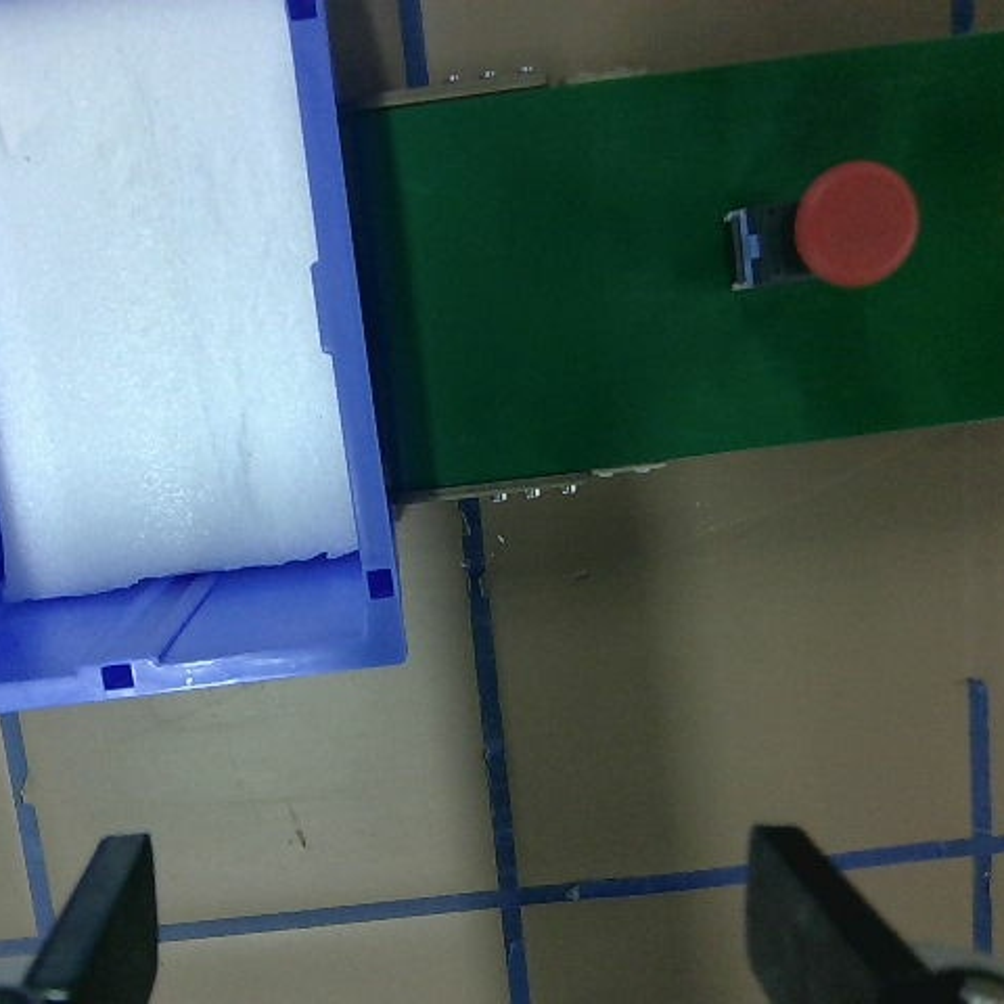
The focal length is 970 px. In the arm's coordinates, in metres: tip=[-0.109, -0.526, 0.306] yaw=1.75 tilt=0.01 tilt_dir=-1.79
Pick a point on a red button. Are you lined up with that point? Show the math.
Red button: pixel (856, 224)
Spot straight below the gripper: (404, 553)
Error right in the image ≈ 0.152 m
Error up in the image ≈ 0.129 m
Image right, in the arm's axes = (cos(yaw), sin(yaw)) = (cos(1.75), sin(1.75)) = (-0.178, 0.984)
Image up, in the arm's axes = (-sin(yaw), cos(yaw)) = (-0.984, -0.178)
Move = error right * image right + error up * image up = 0.152 * (-0.178, 0.984) + 0.129 * (-0.984, -0.178) = (-0.154, 0.127) m
Target = tip + move = (-0.109, -0.526) + (-0.154, 0.127) = (-0.263, -0.399) m
Length of the move = sqrt((-0.154)^2 + 0.127^2) = 0.200 m
Lined up (within 0.02 m)? 0.200 >= 0.02, so no
